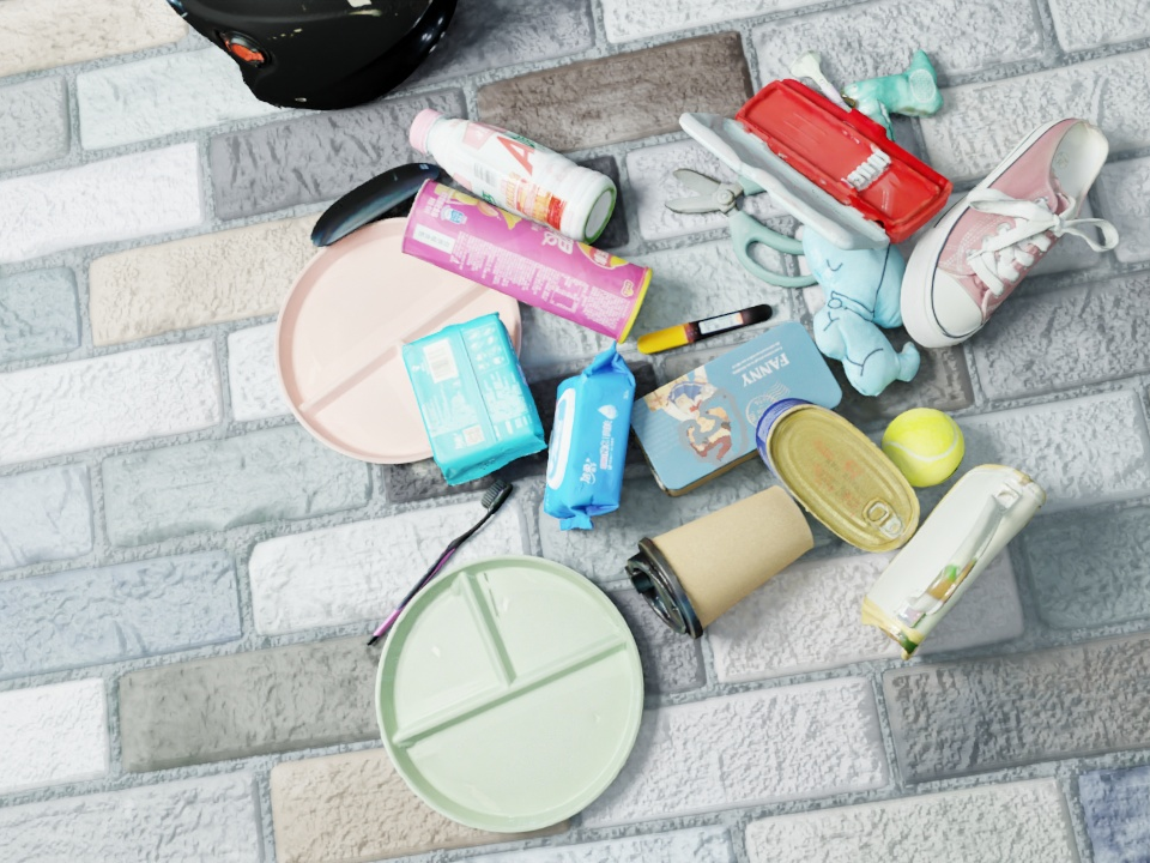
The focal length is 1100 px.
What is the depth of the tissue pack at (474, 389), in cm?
94.2
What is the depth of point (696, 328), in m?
0.971
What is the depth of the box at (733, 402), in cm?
93.8
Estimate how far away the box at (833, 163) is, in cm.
93.3
